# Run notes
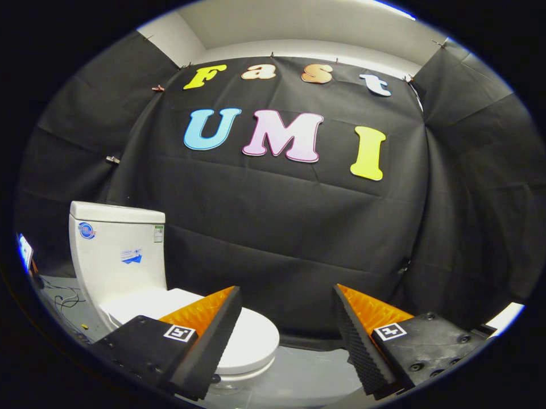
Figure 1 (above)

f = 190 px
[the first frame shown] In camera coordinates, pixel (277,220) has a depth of seventy-six centimetres.
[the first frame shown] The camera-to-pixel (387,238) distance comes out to sixty-eight centimetres.
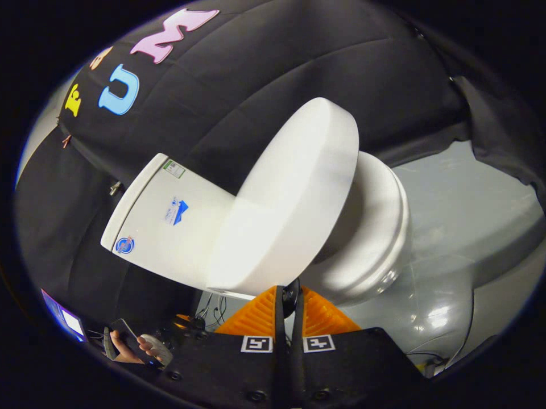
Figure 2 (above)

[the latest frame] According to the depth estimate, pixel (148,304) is eighty-two centimetres from the camera.
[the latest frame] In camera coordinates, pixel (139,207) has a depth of thirty-eight centimetres.
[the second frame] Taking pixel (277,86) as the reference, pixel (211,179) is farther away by forty-two centimetres.
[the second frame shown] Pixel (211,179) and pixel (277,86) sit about fifty-nine centimetres from each other.
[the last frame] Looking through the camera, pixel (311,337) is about six centimetres away.
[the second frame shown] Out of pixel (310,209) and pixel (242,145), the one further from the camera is pixel (242,145).
